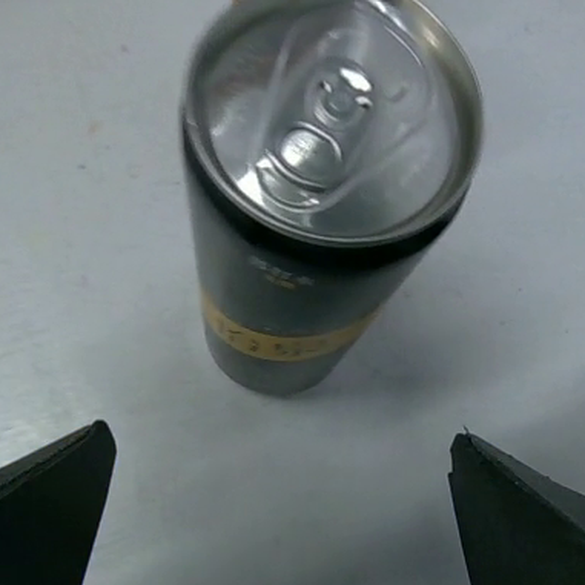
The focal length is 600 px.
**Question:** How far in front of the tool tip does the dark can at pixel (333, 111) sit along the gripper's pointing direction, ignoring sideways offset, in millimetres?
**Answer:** 26 millimetres.

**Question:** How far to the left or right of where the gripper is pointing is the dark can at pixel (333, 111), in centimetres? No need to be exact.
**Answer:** Right: 1 centimetre.

